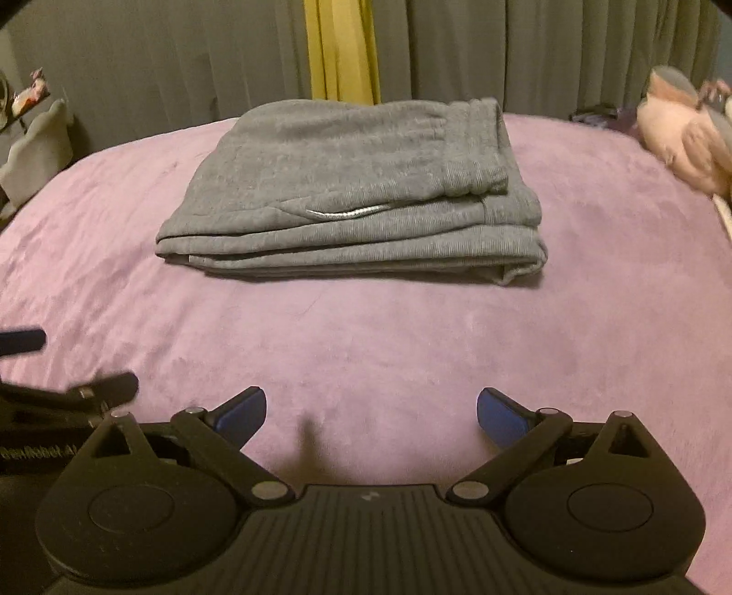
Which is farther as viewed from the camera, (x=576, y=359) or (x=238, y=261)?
(x=238, y=261)

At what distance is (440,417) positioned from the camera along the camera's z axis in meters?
0.208

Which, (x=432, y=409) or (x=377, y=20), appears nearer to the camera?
(x=432, y=409)

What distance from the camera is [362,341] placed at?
246mm

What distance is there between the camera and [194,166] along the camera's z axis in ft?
1.415

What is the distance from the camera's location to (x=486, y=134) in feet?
0.819

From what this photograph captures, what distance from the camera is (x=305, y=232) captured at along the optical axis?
0.255 meters

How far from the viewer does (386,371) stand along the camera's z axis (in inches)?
9.13

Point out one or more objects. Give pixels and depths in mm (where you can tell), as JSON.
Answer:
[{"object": "curtains", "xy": [549, 55], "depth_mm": 892}, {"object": "pink stuffed toy", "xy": [686, 137]}, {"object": "soft purple plush blanket", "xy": [412, 348], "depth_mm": 240}, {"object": "folded grey pants", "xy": [352, 192], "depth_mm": 259}]

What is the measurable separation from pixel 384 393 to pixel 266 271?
14.2cm

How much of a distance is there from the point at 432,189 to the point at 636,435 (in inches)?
8.59

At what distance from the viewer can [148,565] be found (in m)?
0.032

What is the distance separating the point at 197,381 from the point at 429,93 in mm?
1298

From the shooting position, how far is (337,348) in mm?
245

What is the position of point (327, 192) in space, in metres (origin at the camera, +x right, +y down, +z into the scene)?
(-0.037, -0.102, 0.272)

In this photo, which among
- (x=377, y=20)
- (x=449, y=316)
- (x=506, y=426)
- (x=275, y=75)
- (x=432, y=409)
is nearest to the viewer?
(x=506, y=426)

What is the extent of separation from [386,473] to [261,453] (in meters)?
0.080

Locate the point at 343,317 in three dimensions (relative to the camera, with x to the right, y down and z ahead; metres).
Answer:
(-0.022, 0.002, 0.260)
